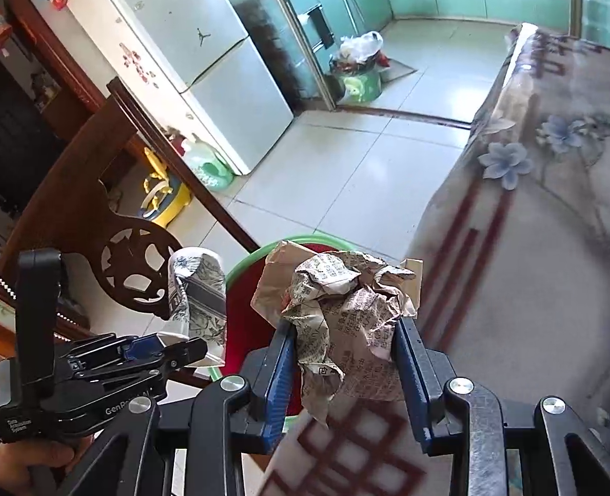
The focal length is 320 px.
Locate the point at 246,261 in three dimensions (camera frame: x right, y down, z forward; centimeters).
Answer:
(-8.2, 1.8, 43.6)

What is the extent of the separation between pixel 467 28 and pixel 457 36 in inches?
7.50

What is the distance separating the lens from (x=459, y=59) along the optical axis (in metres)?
1.515

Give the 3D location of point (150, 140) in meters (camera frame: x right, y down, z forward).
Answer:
(-0.258, -0.171, 0.456)

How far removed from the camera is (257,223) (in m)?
1.460

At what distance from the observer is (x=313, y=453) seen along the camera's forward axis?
20.6 centimetres

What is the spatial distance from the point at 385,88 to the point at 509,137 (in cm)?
157.5

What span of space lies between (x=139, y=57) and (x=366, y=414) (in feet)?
5.093

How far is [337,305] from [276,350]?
1.35 inches

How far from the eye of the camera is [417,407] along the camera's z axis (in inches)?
2.89

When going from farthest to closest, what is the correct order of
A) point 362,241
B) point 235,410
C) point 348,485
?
point 362,241 → point 348,485 → point 235,410

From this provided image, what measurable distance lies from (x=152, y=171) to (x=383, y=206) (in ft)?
4.606

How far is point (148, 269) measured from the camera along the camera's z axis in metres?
0.526

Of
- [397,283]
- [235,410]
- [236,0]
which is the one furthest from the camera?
[236,0]

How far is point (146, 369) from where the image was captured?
6.64 inches

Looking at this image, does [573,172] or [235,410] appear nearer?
[235,410]

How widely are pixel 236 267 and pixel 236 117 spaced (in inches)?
49.73

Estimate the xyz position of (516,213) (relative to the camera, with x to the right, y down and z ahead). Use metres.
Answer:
(0.180, -0.029, 0.228)

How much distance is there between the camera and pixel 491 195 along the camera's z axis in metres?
0.246

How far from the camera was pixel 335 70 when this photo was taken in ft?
4.941

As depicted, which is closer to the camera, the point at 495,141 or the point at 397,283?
the point at 397,283

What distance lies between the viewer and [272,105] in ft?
5.278

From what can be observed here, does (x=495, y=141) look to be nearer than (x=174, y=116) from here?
Yes
